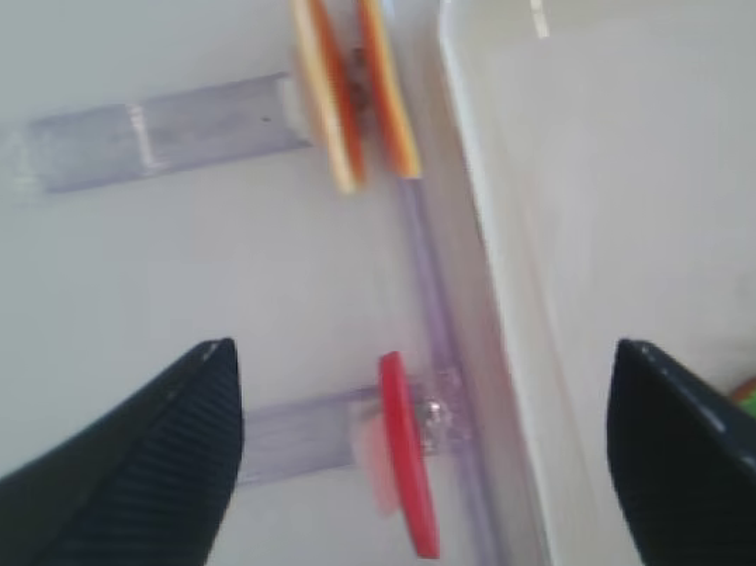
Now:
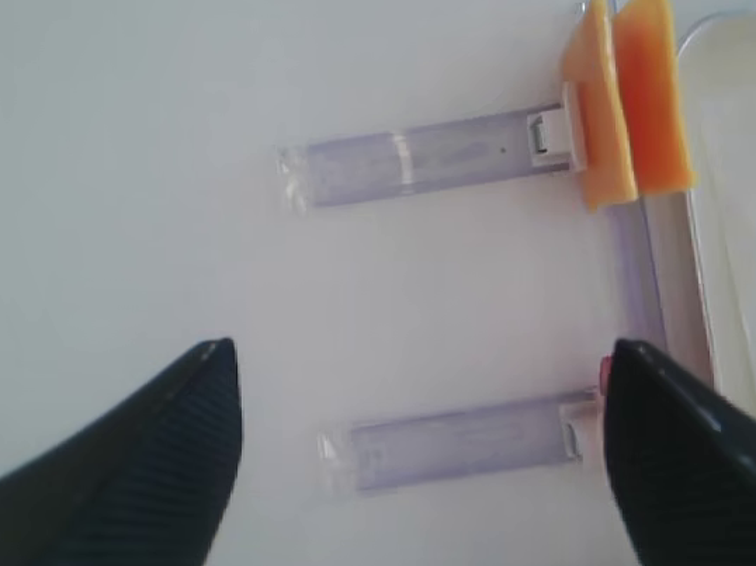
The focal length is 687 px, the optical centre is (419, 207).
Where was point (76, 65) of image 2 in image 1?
out of view
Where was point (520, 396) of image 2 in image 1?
[298, 397]
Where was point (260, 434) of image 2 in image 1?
[3, 456]
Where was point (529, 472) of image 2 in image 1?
[311, 478]
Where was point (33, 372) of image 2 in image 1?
out of view
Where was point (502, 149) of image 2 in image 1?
[262, 119]
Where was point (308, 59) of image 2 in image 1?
[17, 16]
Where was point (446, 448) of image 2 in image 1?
hidden
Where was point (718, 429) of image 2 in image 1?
on the gripper
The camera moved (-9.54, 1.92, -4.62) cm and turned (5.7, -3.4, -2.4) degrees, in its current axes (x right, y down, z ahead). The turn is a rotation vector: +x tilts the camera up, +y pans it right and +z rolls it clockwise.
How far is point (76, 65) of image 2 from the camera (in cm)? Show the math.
In image 1: out of view, so can't triangulate
Estimated depth ≈ 37.1 cm
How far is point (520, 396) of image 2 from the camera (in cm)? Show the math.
In image 1: (298, 397)
Lens distortion: small
Corrected for the turn = (298, 397) rotated by (-5.7, 3.4, 2.4) degrees = (327, 466)
Shift in x = 327 - 520 = -193 px
Pixels from centre = 327 - 419 = -92 px
Depth = (focal length · move right - pixels from centre · move ahead) / shift = (687 · (-9.54) - (-92) · (-4.62)) / (-193) = (-6553.98 - 425.04) / (-193) = -6979.02 / (-193) = 36.2 cm
